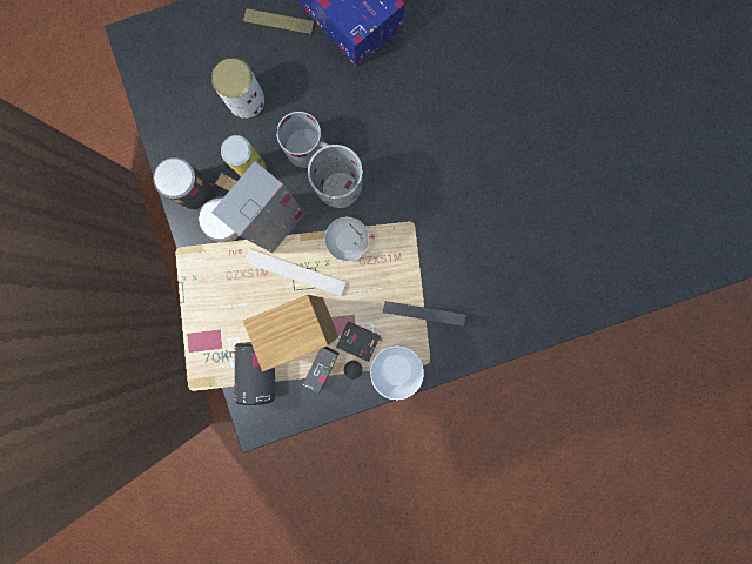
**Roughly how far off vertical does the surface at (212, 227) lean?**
89 degrees.

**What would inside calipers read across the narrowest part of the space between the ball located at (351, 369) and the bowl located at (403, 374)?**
2.1 cm.

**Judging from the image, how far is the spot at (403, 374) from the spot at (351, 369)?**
10.5 cm.

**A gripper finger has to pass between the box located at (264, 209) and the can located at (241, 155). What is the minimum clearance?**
5.3 cm.

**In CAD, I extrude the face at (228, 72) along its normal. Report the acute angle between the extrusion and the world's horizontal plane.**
90 degrees.

